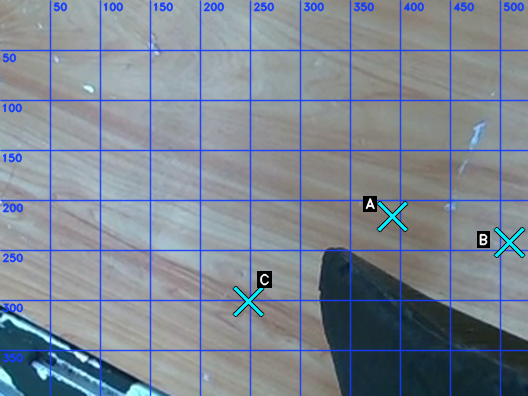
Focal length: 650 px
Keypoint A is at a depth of 313 millimetres.
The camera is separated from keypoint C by 331 millimetres.
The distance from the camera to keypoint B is 304 millimetres.
